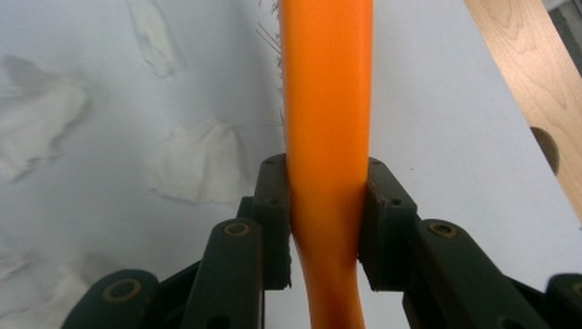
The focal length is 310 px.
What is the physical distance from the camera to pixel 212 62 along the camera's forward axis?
0.166 metres

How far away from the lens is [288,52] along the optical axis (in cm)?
7.8

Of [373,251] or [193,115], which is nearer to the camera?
[373,251]

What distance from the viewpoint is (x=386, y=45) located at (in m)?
0.194

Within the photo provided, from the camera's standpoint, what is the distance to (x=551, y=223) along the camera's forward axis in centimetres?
21.9

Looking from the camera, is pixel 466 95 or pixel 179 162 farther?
pixel 466 95

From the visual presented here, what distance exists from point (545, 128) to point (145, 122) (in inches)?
11.80

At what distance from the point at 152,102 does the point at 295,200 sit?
108 millimetres

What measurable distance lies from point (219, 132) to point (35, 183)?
8.7 centimetres

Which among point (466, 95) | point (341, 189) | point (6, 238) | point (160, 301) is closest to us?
point (160, 301)

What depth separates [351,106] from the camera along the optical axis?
3.07 inches

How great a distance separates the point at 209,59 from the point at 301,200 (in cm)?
11.3

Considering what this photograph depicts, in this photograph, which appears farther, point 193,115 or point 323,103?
point 193,115

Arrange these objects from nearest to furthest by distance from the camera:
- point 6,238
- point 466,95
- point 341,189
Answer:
point 341,189 → point 6,238 → point 466,95

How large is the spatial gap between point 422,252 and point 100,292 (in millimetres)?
64

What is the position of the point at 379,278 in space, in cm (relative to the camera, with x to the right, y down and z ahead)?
(2.3, 2.9, 7.9)

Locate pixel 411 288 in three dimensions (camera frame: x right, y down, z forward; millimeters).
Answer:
(29, 30, 75)

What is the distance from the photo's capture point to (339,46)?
7.4 centimetres

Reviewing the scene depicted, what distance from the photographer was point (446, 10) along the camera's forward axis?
0.208 metres

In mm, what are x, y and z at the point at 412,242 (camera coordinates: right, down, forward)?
(29, 18, 73)

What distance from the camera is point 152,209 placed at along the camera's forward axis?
0.154 meters

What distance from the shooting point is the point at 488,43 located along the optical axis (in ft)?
0.786

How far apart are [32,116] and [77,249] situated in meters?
0.065
